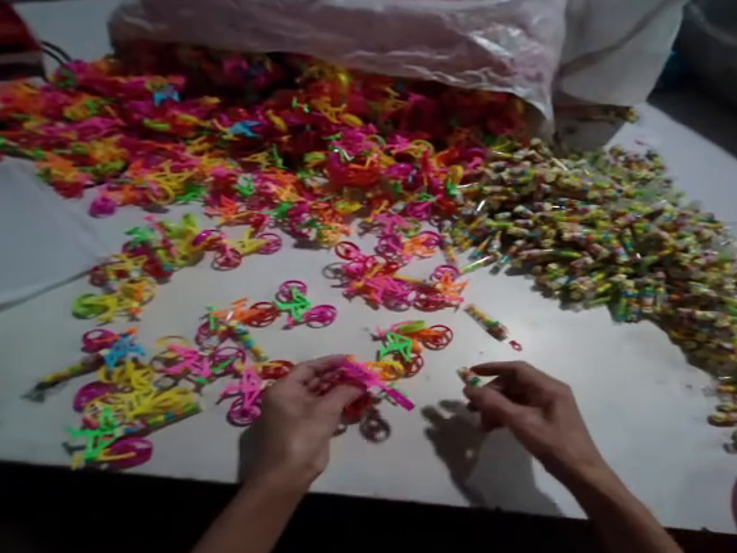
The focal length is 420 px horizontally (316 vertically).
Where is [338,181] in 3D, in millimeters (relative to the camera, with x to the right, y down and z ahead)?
(-33, -155, 558)

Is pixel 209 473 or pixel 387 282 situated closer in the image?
pixel 209 473

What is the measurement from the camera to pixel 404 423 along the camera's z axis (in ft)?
1.19

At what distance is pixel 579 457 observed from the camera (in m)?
0.25

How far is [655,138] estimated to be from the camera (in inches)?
27.31

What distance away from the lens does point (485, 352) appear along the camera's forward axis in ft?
1.34

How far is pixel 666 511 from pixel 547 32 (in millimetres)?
672

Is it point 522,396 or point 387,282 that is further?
point 387,282

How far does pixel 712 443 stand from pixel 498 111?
59.4cm

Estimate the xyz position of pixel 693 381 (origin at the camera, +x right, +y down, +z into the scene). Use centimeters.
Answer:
(34.3, 14.8, 38.9)

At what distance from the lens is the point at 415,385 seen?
0.39 metres

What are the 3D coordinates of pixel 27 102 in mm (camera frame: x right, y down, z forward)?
(-455, -306, 670)

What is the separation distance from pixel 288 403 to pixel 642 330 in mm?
389

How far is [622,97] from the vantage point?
23.74 inches

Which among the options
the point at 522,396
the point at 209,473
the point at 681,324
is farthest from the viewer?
the point at 681,324

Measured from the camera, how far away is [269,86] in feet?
2.02

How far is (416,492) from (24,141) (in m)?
0.76

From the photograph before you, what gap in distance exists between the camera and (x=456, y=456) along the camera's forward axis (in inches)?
13.47

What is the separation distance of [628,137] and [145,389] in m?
0.83

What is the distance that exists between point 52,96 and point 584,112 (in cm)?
83.1

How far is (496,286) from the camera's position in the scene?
1.533 ft

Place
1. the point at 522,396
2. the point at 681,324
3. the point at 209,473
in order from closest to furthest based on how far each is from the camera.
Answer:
the point at 522,396
the point at 209,473
the point at 681,324
